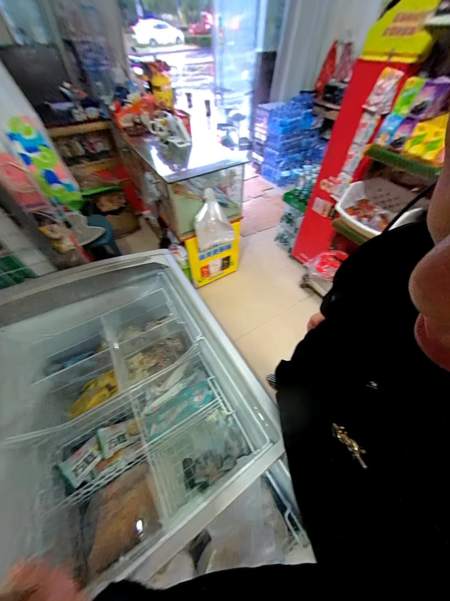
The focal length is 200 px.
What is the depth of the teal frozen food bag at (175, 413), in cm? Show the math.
Edge pixels: (146, 428), (210, 386)
Actual size ~ 24.7 cm
Apparent size = sqrt((210 - 146)**2 + (428 - 386)**2) = 77 px
Depth = focal length * actual size / apparent size = 200 * 24.7 / 77 = 64.2 cm
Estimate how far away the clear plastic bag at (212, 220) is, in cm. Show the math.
Edge pixels: (208, 188), (226, 245)
Actual size ~ 40.3 cm
Apparent size = sqrt((226 - 208)**2 + (245 - 188)**2) = 60 px
Depth = focal length * actual size / apparent size = 200 * 40.3 / 60 = 134.3 cm
